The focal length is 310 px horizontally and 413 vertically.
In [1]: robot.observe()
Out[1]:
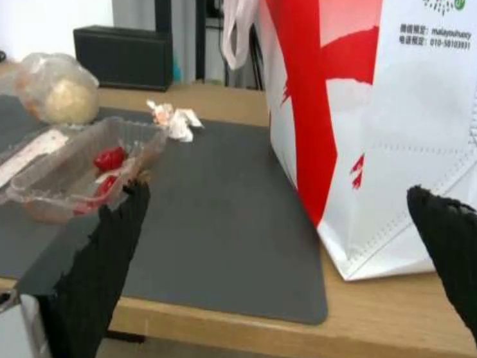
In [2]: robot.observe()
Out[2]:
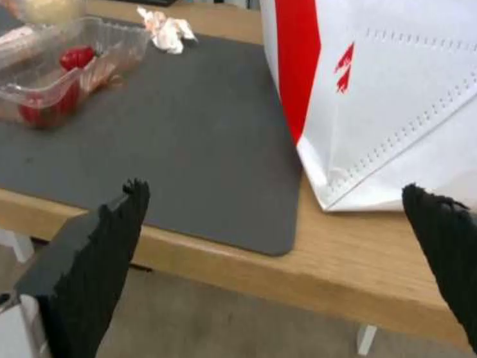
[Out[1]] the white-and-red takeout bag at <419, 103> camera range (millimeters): 245
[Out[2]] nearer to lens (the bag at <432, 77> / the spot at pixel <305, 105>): bag at <432, 77>
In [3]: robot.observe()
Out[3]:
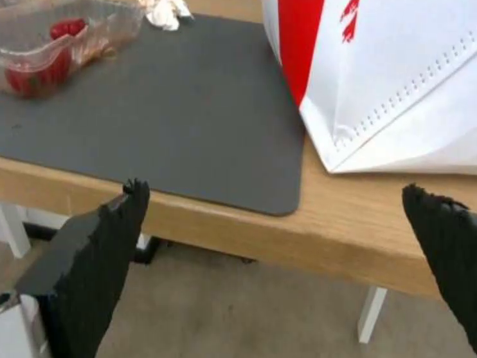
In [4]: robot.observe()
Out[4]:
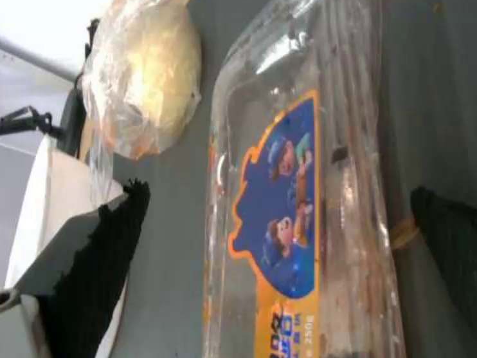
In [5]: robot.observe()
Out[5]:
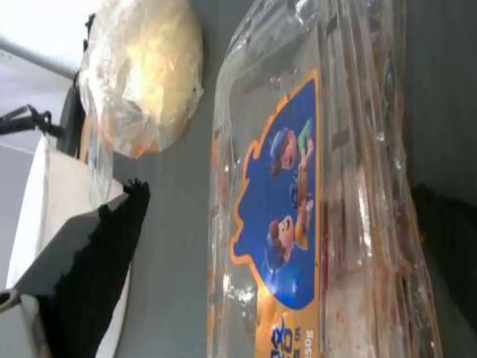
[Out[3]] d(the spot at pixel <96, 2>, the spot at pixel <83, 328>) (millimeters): 433
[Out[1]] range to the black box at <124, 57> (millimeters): 770
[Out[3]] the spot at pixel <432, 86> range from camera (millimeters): 195
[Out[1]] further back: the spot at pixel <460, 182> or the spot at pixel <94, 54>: spot at pixel <94, 54>
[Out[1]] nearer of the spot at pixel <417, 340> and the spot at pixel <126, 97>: spot at pixel <417, 340>
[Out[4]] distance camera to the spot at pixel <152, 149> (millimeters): 297
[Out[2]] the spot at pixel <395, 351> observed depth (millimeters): 1028
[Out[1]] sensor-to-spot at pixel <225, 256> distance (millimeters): 309
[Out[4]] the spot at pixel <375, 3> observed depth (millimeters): 153
